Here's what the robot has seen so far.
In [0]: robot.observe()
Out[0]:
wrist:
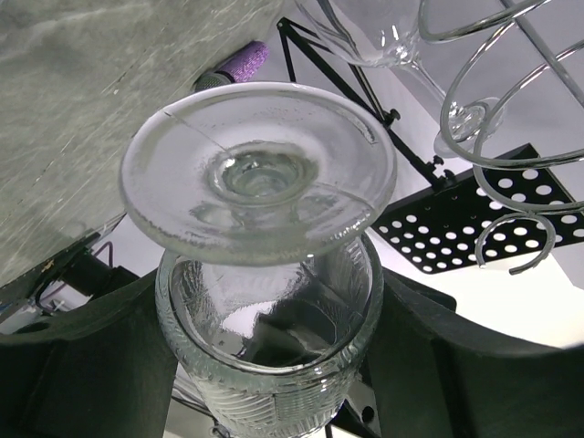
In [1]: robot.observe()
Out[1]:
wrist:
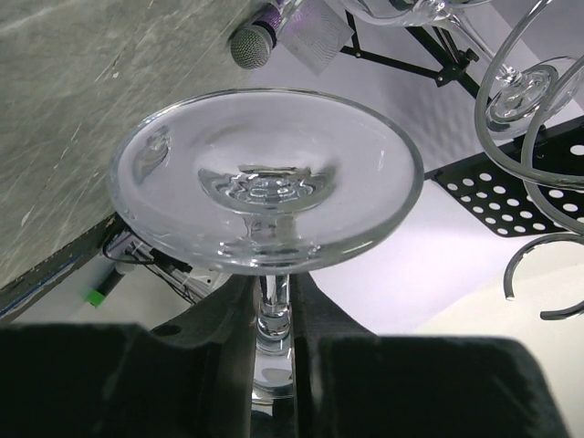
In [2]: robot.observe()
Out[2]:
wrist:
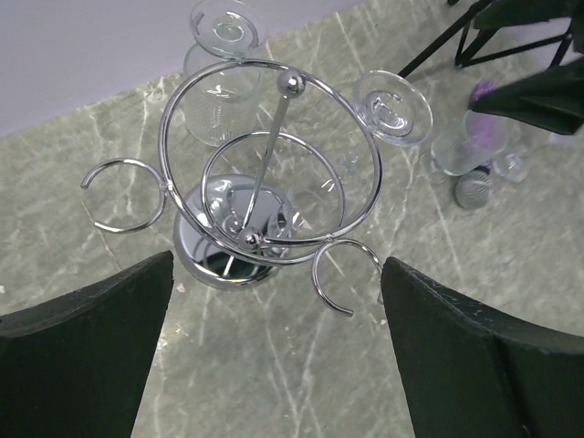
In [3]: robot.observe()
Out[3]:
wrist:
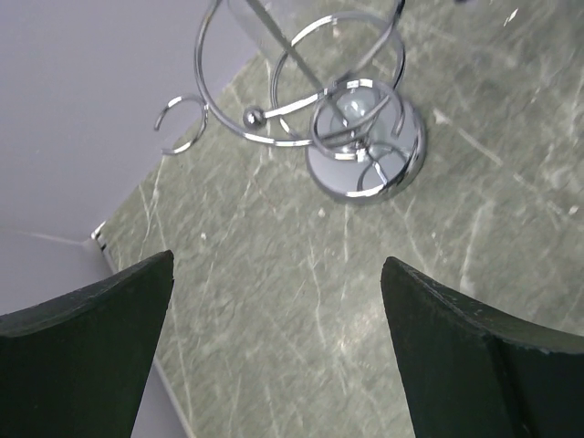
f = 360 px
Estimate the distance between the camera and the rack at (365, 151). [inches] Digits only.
16.5
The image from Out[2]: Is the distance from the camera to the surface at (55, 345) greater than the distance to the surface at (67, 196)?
Nope
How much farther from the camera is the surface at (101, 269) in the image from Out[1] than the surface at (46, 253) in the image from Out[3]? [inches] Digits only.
10.5
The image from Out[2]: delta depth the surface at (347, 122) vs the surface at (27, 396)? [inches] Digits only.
18.9
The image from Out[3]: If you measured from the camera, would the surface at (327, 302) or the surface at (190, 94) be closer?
surface at (327, 302)
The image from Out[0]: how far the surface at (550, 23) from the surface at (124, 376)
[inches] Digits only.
27.3
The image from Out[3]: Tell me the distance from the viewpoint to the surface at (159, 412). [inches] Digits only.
19.9
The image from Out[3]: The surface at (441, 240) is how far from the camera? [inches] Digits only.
15.2
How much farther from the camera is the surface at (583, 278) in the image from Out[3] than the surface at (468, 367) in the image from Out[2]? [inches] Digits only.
9.9
